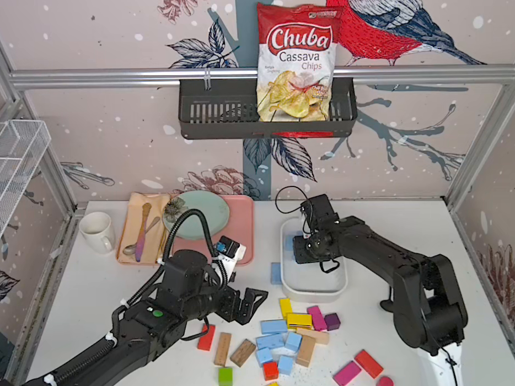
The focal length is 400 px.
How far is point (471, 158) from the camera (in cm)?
112.5
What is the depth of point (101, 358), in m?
0.507
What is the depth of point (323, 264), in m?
0.936
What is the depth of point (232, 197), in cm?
123.2
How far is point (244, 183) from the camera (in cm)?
122.5
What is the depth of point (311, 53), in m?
0.847
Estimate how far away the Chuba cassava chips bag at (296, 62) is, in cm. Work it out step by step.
Opposite edges: (256, 62), (337, 62)
Real size ≈ 17.4 cm
Size in the image = 337 - 256 = 81 px
Depth = focal length * real size / size in the image = 400 * 17.4 / 81 = 85.9 cm
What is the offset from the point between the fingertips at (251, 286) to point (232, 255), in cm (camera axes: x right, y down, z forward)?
-3.5, -6.7, -9.4
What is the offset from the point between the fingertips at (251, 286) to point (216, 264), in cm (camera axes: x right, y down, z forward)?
-6.4, -5.2, -11.6
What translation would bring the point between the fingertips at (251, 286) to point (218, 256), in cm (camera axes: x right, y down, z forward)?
-6.1, -6.8, -12.1
